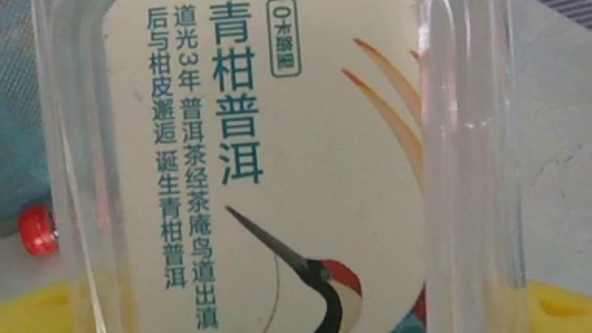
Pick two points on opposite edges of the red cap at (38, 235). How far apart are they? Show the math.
Physical size ≈ 3.2 cm
Opposite edges: (30, 206), (44, 254)
Size in the image = √((44 − 30)² + (254 − 206)²) = 50 px
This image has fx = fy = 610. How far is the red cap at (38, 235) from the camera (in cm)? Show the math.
Depth = focal length × physical size / size in the image = 610 × 3.2 / 50 = 39.0 cm
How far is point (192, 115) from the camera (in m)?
0.062
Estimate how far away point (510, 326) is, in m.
0.071
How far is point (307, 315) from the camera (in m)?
0.062
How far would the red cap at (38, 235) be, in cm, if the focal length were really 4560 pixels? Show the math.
Depth = focal length × physical size / size in the image = 4560 × 3.2 / 50 = 291.8 cm
